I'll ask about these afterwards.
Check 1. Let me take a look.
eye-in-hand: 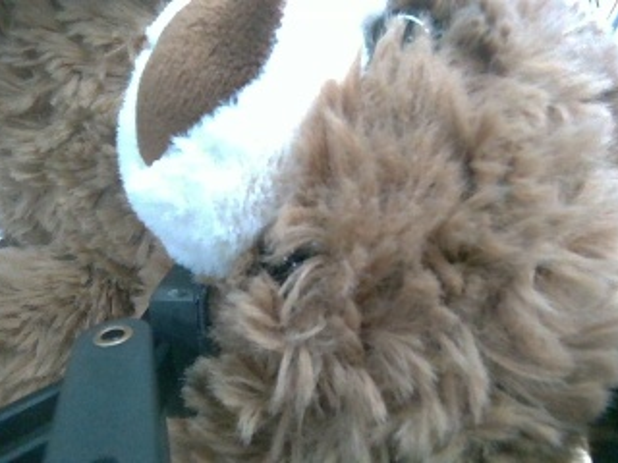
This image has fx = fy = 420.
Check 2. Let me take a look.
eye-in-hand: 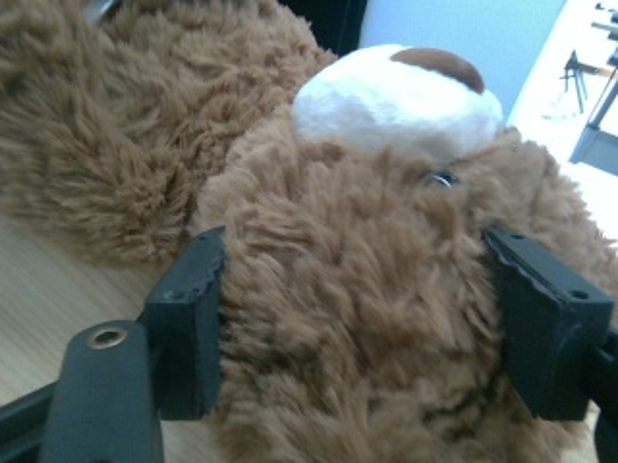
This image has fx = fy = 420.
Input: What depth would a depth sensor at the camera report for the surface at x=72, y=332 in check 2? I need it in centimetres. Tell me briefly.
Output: Approximately 15.5cm.
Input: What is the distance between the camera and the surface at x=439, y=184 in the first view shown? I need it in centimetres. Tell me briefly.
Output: The camera is 6.5cm from the surface at x=439, y=184 in the first view shown.
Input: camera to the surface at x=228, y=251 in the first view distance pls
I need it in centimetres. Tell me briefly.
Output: The depth is 7.3cm.
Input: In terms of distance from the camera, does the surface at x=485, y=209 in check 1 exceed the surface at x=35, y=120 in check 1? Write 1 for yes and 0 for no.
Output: 0
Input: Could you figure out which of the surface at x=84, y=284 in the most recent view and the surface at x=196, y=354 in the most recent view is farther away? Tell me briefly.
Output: Looks like the surface at x=84, y=284 in the most recent view.
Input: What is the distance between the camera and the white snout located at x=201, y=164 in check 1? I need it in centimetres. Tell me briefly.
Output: 7.2cm or so.
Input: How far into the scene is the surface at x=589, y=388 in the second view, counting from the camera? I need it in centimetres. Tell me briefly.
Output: About 6.8cm from the camera.
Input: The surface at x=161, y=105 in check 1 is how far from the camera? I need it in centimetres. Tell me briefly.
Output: It's roughly 7.3cm from the lens.
